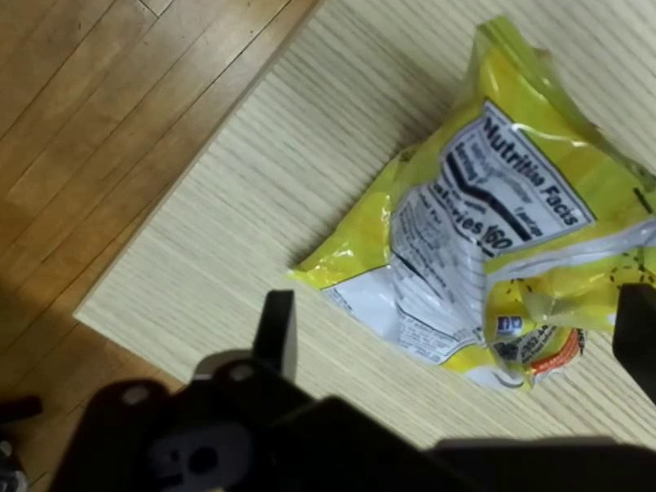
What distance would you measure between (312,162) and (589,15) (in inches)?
4.36

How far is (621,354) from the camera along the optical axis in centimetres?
15.7

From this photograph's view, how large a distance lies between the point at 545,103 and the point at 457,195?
0.099ft

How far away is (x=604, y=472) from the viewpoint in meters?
0.090

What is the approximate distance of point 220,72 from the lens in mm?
927

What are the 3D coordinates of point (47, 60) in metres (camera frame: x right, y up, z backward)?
(-0.428, 0.284, -0.929)

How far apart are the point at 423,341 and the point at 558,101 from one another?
0.100 m

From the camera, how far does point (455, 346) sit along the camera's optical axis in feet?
0.659

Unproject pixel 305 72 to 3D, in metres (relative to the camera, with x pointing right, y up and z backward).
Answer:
(-0.008, 0.063, -0.218)

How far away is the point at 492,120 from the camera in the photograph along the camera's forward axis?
0.454 feet

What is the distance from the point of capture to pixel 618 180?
140 millimetres

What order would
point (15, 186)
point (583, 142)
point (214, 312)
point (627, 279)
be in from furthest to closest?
point (15, 186) > point (214, 312) > point (627, 279) > point (583, 142)

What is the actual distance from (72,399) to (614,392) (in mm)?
1170

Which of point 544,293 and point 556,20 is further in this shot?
point 556,20

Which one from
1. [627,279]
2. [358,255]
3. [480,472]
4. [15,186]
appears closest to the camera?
[480,472]

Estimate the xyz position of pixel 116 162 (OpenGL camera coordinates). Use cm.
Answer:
(-34.7, 13.8, -99.6)

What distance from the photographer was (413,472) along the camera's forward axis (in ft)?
0.268

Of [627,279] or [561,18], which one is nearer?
[627,279]

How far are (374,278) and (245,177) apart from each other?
0.212 ft

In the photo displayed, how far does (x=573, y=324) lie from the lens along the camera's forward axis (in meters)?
0.180

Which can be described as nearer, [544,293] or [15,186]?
[544,293]

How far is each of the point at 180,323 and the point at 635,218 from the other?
7.55 inches

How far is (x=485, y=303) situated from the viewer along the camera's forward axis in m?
0.166
